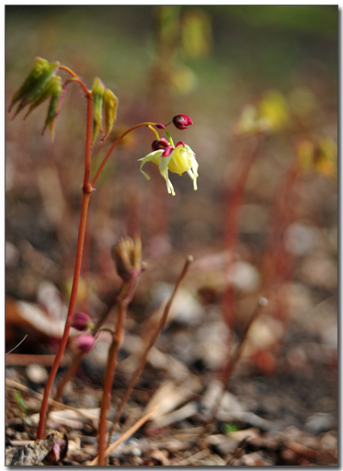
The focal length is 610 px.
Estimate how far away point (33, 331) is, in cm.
38.6
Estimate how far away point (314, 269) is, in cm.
58.4
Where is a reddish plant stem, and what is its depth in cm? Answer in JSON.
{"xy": [75, 274], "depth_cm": 25.9}
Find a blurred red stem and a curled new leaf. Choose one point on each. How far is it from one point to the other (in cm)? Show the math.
Blurred red stem: pixel (234, 223), depth: about 46.4 cm
Curled new leaf: pixel (97, 107), depth: about 24.6 cm
Gap in the image plane: about 8.8 cm
Depth gap = 46.4 - 24.6 = 21.8 cm
Total distance = sqrt(gap in the image plane^2 + depth gap^2) = sqrt(8.8^2 + 21.8^2) = 23.5 cm
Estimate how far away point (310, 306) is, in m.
0.525
